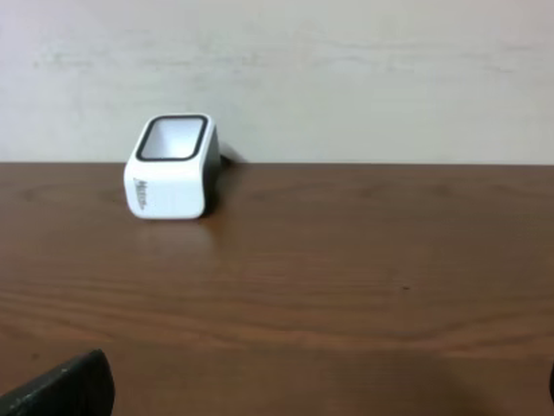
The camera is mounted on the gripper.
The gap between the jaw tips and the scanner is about 41.5 centimeters.
